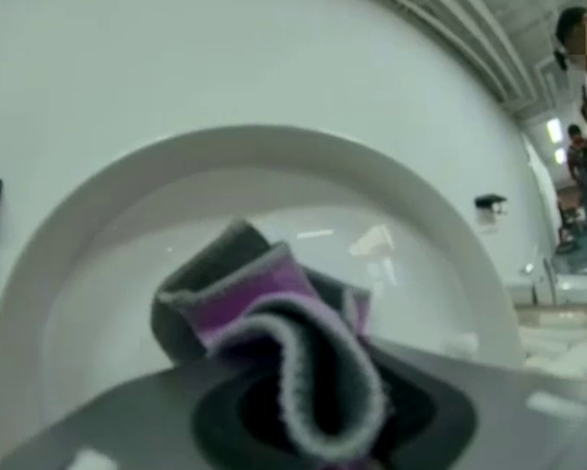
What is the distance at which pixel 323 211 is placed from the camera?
0.155m

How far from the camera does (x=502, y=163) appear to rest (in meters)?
1.191

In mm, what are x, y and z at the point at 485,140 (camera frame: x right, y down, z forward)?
(1330, -674, 1095)

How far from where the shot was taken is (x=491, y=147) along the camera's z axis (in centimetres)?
112.2

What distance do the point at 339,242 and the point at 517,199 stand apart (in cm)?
208.8

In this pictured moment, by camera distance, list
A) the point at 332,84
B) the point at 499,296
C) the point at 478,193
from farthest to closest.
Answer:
1. the point at 478,193
2. the point at 332,84
3. the point at 499,296

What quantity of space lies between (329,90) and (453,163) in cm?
67.3

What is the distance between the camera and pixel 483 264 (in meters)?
0.137

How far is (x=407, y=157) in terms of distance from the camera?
654 millimetres

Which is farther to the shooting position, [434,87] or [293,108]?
[434,87]

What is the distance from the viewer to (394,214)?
157mm

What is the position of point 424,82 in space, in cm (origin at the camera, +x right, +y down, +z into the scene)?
(66.4, -80.8, 86.1)

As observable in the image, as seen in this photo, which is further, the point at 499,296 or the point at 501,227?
the point at 501,227

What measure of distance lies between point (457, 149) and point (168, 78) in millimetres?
1196

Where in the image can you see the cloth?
(283, 335)

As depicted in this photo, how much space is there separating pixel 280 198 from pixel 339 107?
56.9cm

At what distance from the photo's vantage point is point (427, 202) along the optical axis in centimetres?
14.4

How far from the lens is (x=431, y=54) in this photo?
1.047 meters
